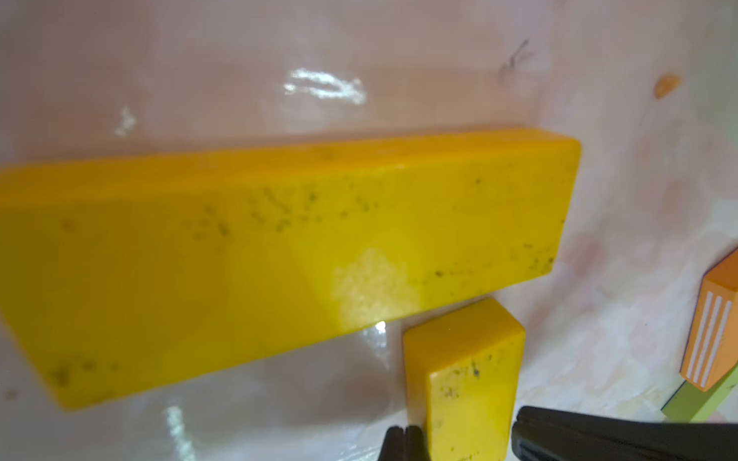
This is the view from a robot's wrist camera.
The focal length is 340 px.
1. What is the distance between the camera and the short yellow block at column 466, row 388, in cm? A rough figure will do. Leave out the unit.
8
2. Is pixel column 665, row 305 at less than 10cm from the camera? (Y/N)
N
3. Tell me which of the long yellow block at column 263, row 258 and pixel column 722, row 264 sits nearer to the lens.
long yellow block at column 263, row 258
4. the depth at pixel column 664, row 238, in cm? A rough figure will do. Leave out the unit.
11
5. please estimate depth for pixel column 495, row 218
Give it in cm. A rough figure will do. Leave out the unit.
6
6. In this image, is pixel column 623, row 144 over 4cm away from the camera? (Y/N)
Y
